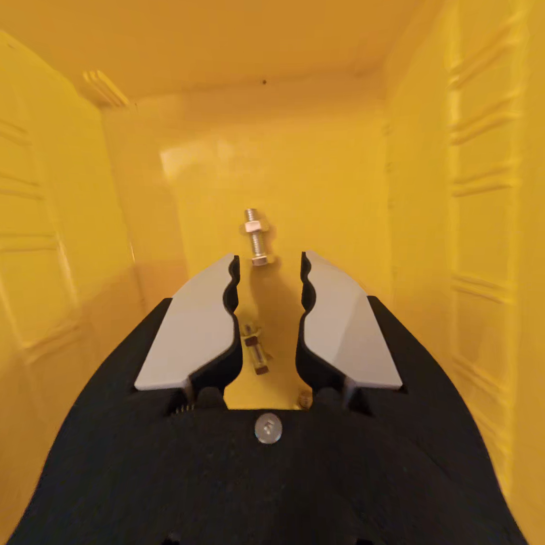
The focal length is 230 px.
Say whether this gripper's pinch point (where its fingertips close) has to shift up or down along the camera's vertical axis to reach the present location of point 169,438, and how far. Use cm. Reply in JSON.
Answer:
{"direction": "down", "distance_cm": 4.4}

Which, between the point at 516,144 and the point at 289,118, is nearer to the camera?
the point at 516,144

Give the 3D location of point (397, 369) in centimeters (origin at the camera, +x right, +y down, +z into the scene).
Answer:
(3.6, 2.8, 6.6)

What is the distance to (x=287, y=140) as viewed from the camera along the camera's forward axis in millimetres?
150

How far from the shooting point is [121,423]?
54mm

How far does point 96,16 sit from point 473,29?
0.157 m

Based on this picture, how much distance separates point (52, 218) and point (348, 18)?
0.572ft

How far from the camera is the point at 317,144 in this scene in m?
0.151

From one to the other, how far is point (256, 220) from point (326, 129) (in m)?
0.075

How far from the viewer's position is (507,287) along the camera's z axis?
92 mm

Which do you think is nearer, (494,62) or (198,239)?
(494,62)

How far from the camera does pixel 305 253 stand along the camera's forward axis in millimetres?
123

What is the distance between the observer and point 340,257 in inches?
6.43

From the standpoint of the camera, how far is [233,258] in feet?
0.390

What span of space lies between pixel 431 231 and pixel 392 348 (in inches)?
3.41

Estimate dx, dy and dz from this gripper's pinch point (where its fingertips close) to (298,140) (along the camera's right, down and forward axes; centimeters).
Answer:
(1.9, -7.8, 0.6)

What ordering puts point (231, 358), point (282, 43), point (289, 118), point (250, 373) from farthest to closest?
point (250, 373) > point (289, 118) > point (282, 43) > point (231, 358)

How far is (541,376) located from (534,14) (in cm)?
12.3

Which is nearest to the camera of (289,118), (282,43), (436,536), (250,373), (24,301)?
(436,536)

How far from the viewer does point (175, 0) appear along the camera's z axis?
0.319 feet

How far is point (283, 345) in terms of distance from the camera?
0.175 m

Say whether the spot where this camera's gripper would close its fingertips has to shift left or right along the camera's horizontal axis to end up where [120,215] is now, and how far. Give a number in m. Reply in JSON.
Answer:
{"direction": "left", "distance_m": 0.102}

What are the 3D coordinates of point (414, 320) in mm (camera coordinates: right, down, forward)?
(93, 31, 149)

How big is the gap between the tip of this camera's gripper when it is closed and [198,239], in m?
0.055

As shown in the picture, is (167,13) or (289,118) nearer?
(167,13)

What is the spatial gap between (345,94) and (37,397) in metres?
0.228

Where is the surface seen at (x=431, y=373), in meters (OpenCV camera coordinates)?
(0.045, 0.029, 0.065)
